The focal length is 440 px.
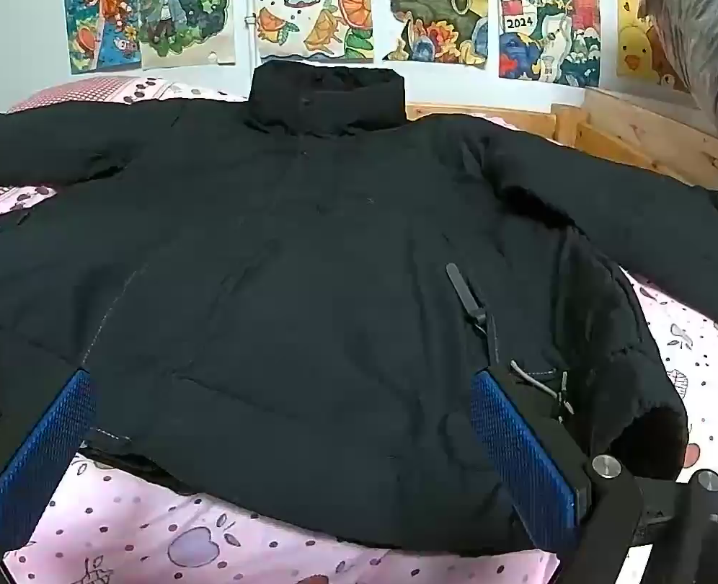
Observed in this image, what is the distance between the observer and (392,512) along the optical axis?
164 mm

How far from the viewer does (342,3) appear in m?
0.807

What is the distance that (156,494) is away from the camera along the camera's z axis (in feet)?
0.603

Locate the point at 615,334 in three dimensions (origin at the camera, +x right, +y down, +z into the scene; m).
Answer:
(0.121, 0.023, 0.184)

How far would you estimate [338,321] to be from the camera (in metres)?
0.226

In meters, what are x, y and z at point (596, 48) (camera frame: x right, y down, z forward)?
(0.564, -0.511, 0.790)

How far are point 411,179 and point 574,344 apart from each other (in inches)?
11.48

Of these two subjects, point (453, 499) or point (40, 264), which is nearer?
point (453, 499)

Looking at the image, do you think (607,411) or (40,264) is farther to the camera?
(40,264)

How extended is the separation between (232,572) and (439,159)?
477 mm

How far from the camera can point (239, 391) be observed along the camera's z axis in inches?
7.12

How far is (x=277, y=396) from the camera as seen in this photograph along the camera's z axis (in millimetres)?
185

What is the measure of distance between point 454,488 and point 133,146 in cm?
50.2

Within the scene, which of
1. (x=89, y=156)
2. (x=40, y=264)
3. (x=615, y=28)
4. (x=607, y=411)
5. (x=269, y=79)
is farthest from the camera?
(x=615, y=28)

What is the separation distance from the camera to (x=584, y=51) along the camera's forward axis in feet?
2.620

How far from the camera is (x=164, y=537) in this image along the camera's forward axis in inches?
6.61

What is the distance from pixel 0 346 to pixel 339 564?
194 mm

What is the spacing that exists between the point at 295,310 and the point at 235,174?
29.8 cm

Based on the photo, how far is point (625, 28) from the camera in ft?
2.462

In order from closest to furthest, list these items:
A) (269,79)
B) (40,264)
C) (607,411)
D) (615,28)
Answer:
(607,411), (40,264), (269,79), (615,28)

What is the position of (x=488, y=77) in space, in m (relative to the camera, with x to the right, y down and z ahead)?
(0.298, -0.450, 0.862)

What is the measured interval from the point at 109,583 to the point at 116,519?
3.4 centimetres

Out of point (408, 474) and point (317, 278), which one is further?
point (317, 278)
